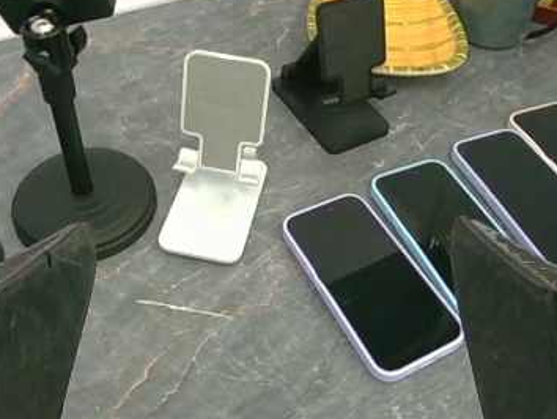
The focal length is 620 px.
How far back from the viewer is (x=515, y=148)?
0.560 meters

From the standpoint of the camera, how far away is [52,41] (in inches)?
14.53

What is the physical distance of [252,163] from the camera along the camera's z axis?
485 mm

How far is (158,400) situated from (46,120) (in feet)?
0.967

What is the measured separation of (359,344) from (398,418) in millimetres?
52

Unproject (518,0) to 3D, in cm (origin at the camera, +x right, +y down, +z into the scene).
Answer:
(25.2, -21.9, 62.9)

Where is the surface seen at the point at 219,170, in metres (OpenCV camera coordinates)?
(-0.047, -0.031, 0.488)

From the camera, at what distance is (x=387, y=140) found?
574mm

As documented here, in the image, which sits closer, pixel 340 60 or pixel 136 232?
pixel 136 232

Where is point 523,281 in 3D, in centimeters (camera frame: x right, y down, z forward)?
(4.1, 1.2, 10.6)

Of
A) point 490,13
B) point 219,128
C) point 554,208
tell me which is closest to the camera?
point 219,128

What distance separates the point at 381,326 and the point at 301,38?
364 mm

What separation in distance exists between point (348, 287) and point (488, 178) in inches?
6.89

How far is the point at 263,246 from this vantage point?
487 mm

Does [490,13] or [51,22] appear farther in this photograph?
[490,13]

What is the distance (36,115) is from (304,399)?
358 millimetres

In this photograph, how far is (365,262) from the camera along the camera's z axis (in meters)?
0.469

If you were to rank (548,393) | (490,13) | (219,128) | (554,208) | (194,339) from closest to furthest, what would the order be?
(548,393)
(194,339)
(219,128)
(554,208)
(490,13)

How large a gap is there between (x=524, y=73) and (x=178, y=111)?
374mm

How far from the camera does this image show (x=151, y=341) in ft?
1.413

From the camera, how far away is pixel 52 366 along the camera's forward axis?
0.123 metres

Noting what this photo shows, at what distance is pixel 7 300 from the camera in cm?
10.2
